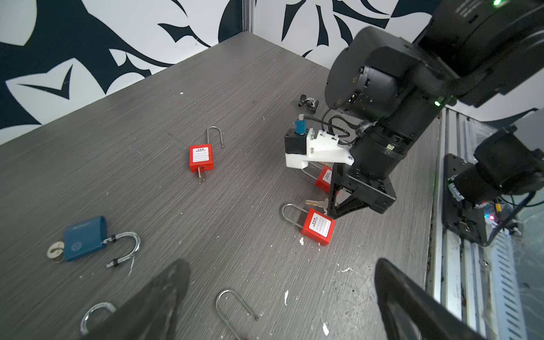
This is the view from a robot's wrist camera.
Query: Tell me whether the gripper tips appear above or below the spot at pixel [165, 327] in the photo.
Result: The gripper tips appear above the spot at pixel [165, 327] in the photo.
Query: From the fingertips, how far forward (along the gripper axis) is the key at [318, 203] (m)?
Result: Approx. 0.218 m.
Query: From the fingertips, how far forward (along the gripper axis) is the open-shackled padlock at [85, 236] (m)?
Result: Approx. 0.128 m.
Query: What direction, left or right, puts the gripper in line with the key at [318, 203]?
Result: Right, I think.
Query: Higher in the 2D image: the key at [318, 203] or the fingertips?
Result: The key at [318, 203] is higher in the 2D image.
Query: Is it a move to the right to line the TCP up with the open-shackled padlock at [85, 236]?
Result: Nope.
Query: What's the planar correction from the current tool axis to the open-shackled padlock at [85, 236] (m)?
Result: Move the gripper 0.258 m left and 0.110 m down.
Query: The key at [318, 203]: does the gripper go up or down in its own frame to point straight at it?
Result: In the gripper's frame, the vertical direction toward the key at [318, 203] is down.
